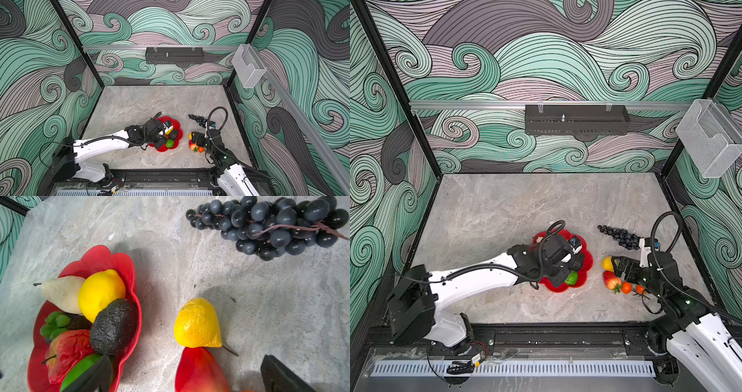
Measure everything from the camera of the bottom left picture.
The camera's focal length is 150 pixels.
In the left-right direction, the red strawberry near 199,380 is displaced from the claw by 1.5 centimetres to the right.
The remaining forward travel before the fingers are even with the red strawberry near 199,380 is 2.9 centimetres.
